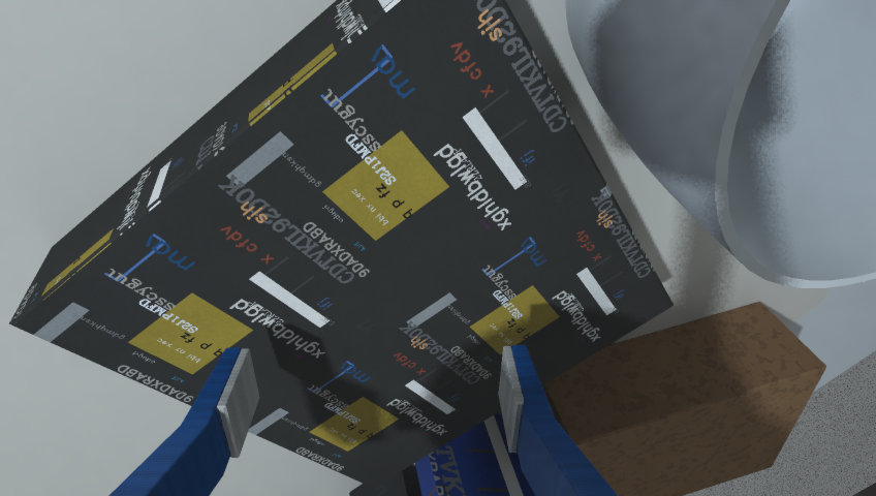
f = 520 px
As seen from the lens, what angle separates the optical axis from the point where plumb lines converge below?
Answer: 40 degrees.
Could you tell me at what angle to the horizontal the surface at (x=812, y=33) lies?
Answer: 76 degrees.
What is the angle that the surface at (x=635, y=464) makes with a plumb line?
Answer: 90 degrees.
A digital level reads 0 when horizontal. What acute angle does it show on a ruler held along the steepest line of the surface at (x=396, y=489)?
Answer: 90 degrees.
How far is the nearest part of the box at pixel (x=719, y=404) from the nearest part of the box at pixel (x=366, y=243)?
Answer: 34 millimetres.
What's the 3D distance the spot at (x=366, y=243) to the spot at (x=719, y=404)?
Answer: 176 millimetres.
